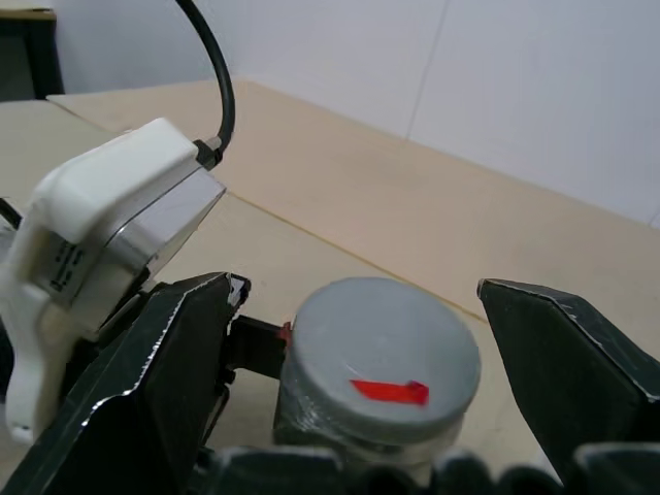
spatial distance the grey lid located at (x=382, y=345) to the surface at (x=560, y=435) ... 0.048 m
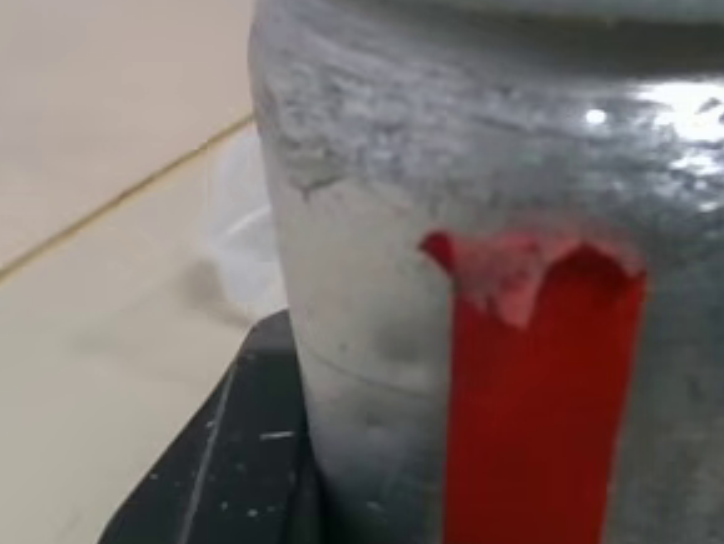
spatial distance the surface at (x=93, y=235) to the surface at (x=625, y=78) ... 0.281 m
